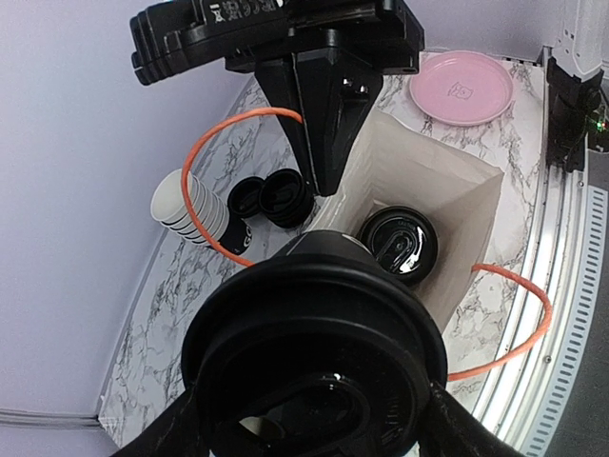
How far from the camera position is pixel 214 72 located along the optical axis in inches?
28.43

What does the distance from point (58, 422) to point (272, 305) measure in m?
0.886

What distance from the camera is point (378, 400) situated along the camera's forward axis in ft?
0.259

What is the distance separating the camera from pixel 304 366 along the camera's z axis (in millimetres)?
77

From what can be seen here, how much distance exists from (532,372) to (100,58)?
2.962 feet

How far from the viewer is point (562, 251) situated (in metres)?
0.366

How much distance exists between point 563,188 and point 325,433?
51.6 cm

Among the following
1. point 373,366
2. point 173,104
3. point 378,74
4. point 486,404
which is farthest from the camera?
point 173,104

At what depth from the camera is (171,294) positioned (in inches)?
25.06

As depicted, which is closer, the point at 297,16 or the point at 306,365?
the point at 306,365

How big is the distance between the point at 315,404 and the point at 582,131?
57.7 centimetres

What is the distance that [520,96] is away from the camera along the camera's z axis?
46.8 cm

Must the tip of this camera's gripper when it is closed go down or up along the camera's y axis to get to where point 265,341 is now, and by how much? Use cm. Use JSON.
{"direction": "up", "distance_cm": 2.7}

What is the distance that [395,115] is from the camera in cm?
56.4

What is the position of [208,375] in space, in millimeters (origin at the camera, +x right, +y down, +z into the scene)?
(-27, 38, 78)

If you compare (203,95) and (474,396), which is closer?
(474,396)

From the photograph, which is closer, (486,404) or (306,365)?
(306,365)

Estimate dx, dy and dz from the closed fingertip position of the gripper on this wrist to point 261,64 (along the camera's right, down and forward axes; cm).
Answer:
(-2.6, -14.0, 5.4)

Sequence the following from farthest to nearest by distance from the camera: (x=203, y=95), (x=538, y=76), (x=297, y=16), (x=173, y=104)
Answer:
(x=203, y=95) → (x=173, y=104) → (x=538, y=76) → (x=297, y=16)

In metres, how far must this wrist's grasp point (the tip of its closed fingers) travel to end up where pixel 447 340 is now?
0.368

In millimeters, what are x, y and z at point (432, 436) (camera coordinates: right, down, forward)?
(34, 55, 72)

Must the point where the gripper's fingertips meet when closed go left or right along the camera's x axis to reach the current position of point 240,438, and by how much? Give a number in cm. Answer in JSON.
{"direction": "left", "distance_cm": 2.2}

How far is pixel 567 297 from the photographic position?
13.49 inches

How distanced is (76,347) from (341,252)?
2.525 feet

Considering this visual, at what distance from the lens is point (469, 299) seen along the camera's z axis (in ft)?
1.328

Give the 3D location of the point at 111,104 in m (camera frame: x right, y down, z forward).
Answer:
(-0.407, -0.268, 0.536)

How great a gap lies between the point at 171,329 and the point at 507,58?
3.032 ft
